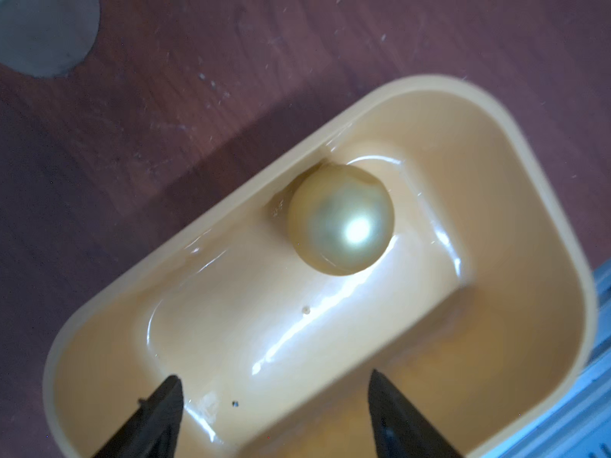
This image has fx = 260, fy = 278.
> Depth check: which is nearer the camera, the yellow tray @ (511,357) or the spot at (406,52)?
yellow tray @ (511,357)
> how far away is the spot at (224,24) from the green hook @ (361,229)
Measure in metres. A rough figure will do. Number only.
no green hook in view
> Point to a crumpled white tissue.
can't see any crumpled white tissue
